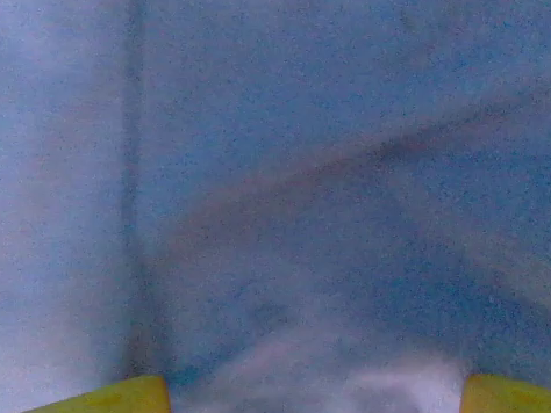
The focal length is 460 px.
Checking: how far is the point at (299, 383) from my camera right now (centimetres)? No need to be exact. 9 centimetres
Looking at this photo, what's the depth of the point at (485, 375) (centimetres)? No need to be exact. 8 centimetres
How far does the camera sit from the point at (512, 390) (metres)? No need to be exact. 0.08 metres
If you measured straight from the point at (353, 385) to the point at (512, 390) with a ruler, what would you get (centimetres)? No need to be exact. 3 centimetres
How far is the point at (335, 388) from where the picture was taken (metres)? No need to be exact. 0.09 metres
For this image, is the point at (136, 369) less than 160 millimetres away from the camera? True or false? true
